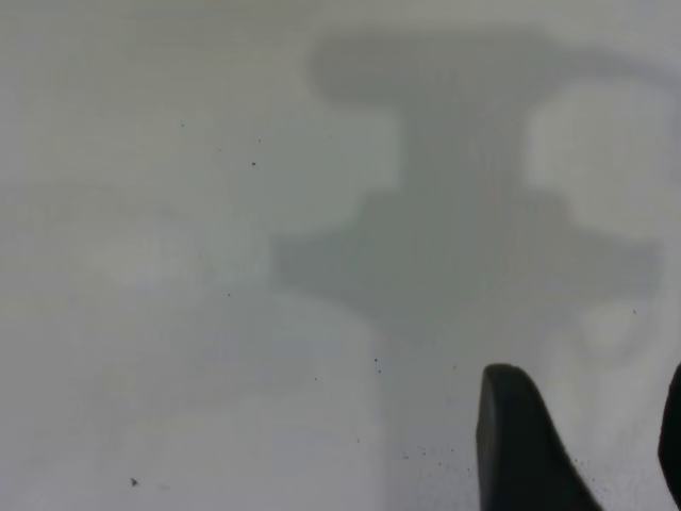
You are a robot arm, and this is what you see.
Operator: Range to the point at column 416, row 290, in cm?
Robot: 27.7 centimetres.
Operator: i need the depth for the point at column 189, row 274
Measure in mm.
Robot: 288 millimetres.
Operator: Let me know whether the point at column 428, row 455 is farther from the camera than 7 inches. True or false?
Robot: True.
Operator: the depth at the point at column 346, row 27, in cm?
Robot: 25.7 centimetres.
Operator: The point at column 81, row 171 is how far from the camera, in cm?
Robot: 28.3 centimetres.
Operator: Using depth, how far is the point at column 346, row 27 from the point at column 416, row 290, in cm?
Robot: 11.0 centimetres.
